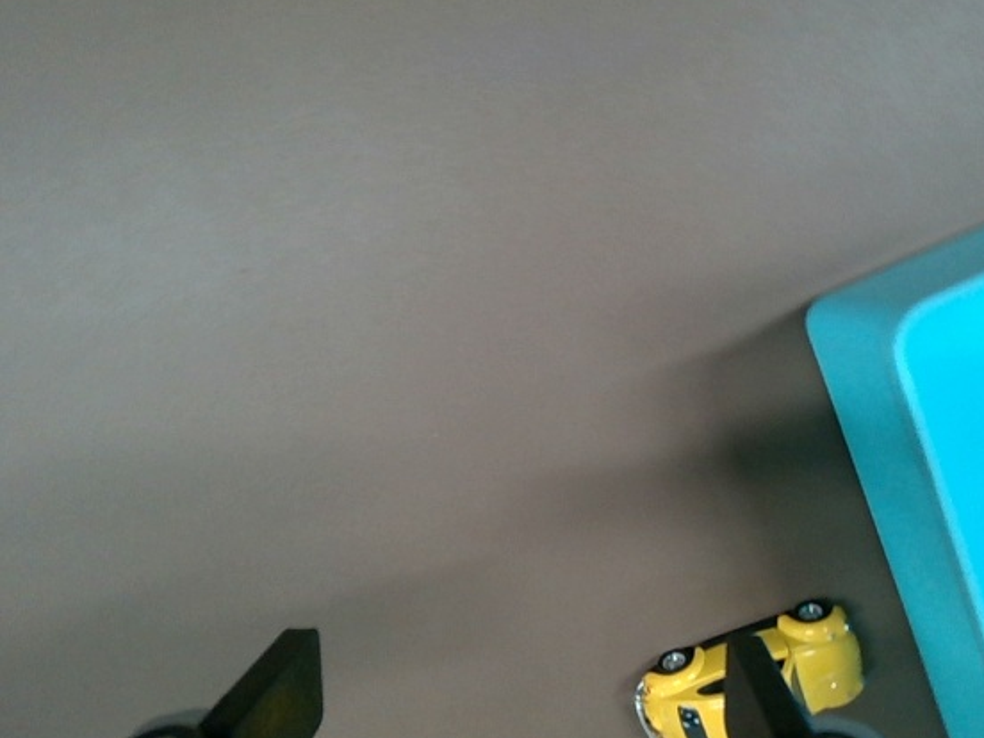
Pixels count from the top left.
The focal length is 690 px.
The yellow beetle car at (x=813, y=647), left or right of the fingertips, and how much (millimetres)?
121 mm right.
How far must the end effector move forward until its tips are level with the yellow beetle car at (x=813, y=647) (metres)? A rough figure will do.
Approximately 0.14 m.
